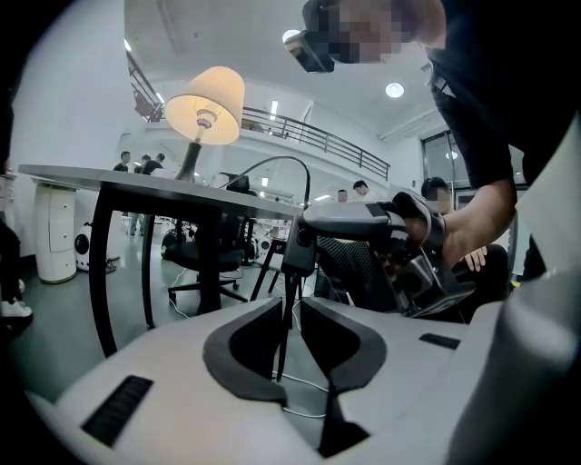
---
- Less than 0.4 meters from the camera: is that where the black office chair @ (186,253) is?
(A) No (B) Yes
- (A) No
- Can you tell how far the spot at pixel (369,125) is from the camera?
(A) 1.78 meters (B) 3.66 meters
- (B) 3.66 meters
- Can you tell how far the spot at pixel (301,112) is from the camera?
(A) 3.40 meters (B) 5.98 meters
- (A) 3.40 meters
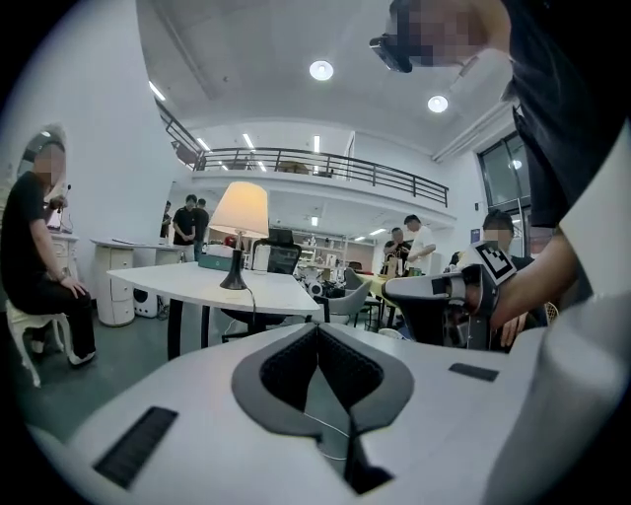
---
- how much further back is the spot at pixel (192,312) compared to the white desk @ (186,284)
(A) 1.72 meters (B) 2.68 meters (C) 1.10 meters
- (C) 1.10 meters
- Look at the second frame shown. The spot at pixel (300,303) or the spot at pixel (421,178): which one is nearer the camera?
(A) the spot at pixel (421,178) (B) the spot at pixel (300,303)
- (B) the spot at pixel (300,303)
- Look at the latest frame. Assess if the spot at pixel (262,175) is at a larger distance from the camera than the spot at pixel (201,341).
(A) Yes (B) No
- (A) Yes
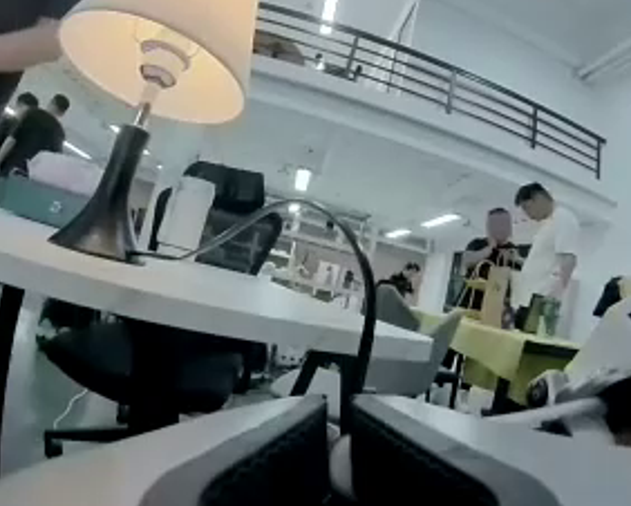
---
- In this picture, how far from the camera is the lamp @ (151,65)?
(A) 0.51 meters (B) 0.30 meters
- (B) 0.30 meters
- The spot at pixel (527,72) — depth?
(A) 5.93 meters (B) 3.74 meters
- (B) 3.74 meters
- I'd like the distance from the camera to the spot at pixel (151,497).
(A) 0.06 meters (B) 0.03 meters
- (A) 0.06 meters
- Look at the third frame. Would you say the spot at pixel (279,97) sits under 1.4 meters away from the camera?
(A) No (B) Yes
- (A) No
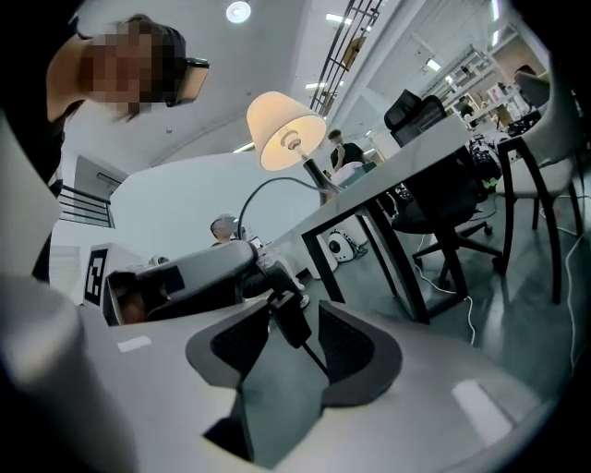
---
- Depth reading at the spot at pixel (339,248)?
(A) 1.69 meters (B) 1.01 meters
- (A) 1.69 meters
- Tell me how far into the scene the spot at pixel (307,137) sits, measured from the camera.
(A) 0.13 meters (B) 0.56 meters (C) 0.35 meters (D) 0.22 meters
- (C) 0.35 meters
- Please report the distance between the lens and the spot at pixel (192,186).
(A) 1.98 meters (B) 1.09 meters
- (A) 1.98 meters
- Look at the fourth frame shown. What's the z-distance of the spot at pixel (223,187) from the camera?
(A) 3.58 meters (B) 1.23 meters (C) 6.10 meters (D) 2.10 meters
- (D) 2.10 meters
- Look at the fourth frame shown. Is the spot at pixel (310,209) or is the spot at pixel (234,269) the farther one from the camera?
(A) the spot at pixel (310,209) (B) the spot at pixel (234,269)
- (A) the spot at pixel (310,209)
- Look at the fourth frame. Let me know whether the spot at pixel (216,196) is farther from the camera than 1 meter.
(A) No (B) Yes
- (B) Yes
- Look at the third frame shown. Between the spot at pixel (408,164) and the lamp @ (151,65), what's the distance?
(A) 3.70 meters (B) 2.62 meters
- (A) 3.70 meters
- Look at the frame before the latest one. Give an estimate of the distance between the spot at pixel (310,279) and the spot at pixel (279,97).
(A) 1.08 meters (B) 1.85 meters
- (B) 1.85 meters
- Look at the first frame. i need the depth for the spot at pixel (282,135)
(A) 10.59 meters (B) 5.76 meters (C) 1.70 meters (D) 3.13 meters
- (D) 3.13 meters
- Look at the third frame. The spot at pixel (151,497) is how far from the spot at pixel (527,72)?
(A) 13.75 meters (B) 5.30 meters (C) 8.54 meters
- (B) 5.30 meters
